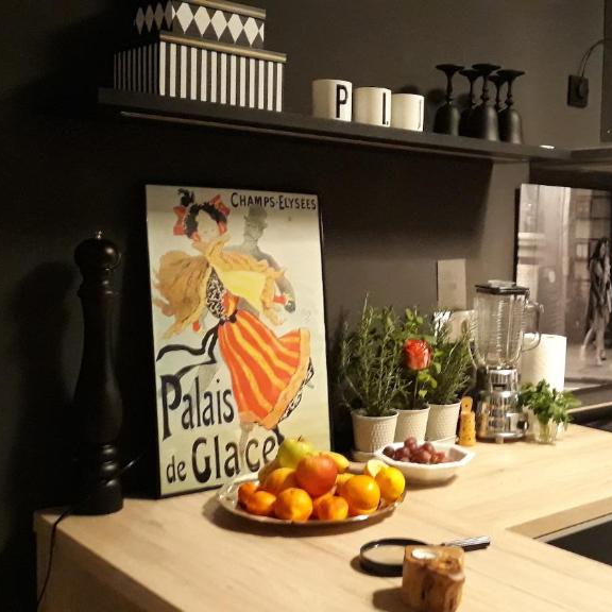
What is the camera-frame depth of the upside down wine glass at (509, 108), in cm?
229.9
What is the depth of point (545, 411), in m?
2.264
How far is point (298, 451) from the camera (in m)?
1.669
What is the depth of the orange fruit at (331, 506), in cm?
156.1
